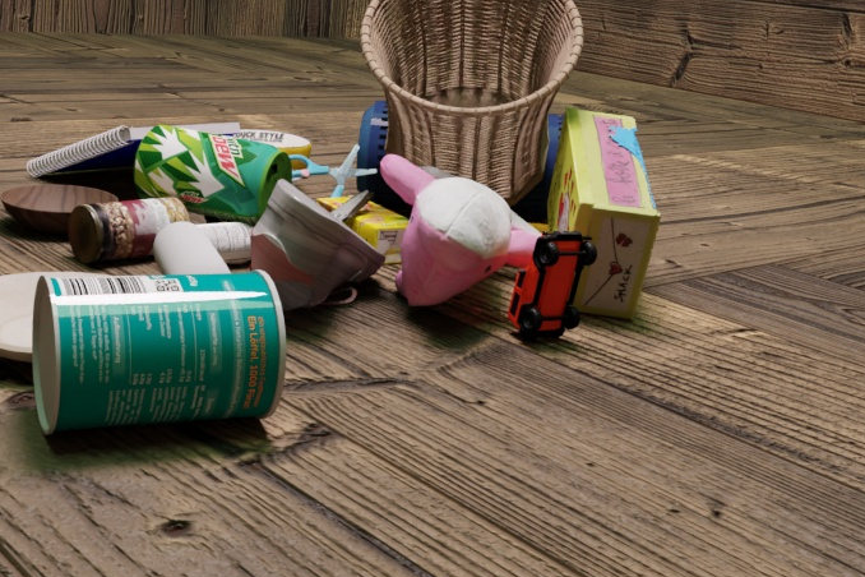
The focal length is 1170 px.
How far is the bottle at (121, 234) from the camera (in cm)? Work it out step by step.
Edge pixels: (67, 233), (189, 220)
Actual span across the view: about 11.8 cm
Span in pixels = sqrt((189 - 67)^2 + (233 - 220)^2) = 123 px
Depth = focal length * actual span / span in pixels = 1170 * 11.8 / 123 = 112.2 cm
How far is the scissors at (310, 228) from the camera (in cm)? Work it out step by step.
Edge pixels: (269, 198), (374, 272)
Actual span across the view: about 12.8 cm
Span in pixels = sqrt((374 - 269)^2 + (272 - 198)^2) = 128 px
Depth = focal length * actual span / span in pixels = 1170 * 12.8 / 128 = 117.0 cm
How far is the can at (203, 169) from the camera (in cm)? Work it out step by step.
Edge pixels: (139, 142), (289, 179)
Actual span across the view: about 15.6 cm
Span in pixels = sqrt((289 - 139)^2 + (179 - 142)^2) = 154 px
Depth = focal length * actual span / span in pixels = 1170 * 15.6 / 154 = 118.5 cm
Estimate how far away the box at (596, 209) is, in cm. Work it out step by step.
Edge pixels: (620, 114), (585, 313)
Actual span across the view: about 19.7 cm
Span in pixels = sqrt((620 - 585)^2 + (313 - 114)^2) = 202 px
Depth = focal length * actual span / span in pixels = 1170 * 19.7 / 202 = 114.1 cm
